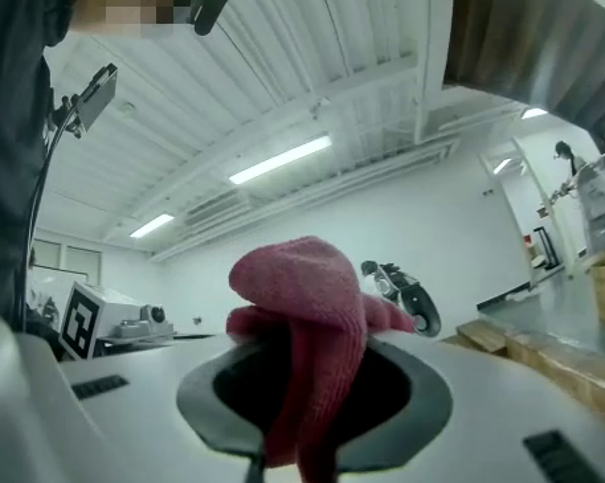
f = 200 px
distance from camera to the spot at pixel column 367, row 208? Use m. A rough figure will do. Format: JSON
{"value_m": 3.0}
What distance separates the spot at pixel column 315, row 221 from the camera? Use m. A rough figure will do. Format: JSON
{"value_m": 3.2}
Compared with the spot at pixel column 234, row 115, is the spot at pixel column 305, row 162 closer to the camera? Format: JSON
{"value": false}
